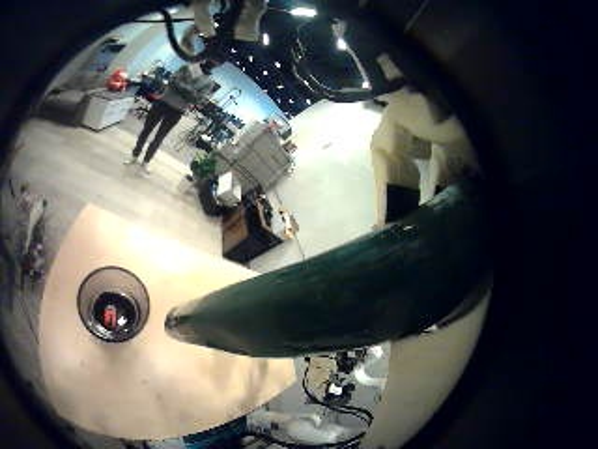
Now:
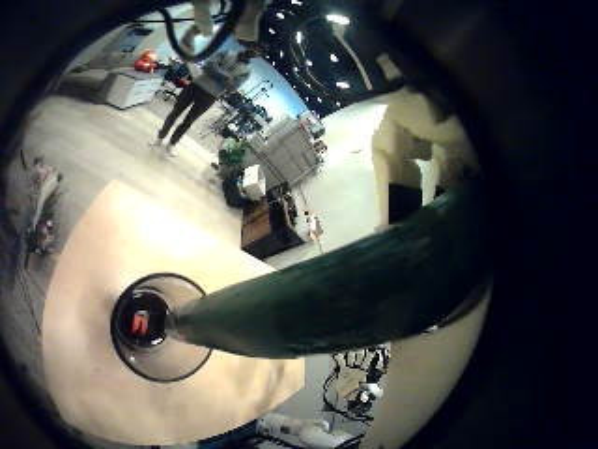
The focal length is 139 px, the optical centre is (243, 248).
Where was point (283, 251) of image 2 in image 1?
[263, 252]
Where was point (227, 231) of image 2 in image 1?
[207, 240]
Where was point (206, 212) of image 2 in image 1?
[184, 223]
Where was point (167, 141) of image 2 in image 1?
[141, 158]
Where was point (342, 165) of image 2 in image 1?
[313, 162]
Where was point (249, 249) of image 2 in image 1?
[231, 255]
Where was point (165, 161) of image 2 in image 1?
[141, 178]
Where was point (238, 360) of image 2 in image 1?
[215, 359]
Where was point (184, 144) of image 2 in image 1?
[158, 160]
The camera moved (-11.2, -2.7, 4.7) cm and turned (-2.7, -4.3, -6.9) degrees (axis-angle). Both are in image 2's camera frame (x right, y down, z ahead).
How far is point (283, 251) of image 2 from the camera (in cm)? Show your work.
Same point in image 1: (263, 252)
Lens distortion: small
Corrected for the turn = (263, 252) rotated by (2.7, 4.3, 6.9) degrees = (274, 249)
Shift in x = 274 - 283 = -9 px, too small to triangulate
Estimated depth: about 182.9 cm
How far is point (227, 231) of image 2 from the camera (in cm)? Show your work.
Same point in image 1: (207, 240)
Lens distortion: small
Corrected for the turn = (207, 240) rotated by (2.7, 4.3, 6.9) degrees = (219, 230)
Shift in x = 219 - 227 = -8 px, too small to triangulate
Estimated depth: about 176.5 cm
